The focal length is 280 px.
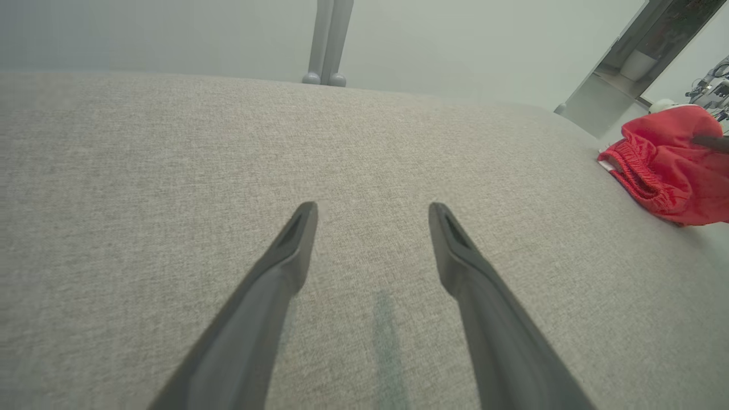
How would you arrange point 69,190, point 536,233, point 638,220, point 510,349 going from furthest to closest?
point 638,220
point 536,233
point 69,190
point 510,349

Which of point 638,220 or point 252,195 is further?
point 638,220

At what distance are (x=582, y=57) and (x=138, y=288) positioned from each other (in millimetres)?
1156

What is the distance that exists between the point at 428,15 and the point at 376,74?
158mm

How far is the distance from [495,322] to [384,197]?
0.123 m

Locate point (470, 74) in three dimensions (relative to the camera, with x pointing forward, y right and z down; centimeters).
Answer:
(73.1, 28.4, -32.2)

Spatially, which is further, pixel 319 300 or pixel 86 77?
pixel 86 77

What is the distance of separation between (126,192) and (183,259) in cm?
5.0

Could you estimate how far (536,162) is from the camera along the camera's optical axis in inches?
11.79

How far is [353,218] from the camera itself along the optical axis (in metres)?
0.163

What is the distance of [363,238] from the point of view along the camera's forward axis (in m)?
0.156

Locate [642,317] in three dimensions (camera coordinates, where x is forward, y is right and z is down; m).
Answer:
(0.184, 0.197, 0.086)

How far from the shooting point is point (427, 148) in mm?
246

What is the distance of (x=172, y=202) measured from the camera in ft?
0.449

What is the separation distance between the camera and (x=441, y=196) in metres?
0.202

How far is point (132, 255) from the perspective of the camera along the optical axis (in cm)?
11.4

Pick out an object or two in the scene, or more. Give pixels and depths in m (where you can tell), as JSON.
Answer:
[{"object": "pale wall", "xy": [171, 34], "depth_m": 0.422}, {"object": "dark panel", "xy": [668, 29]}]

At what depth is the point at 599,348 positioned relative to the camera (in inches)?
6.08
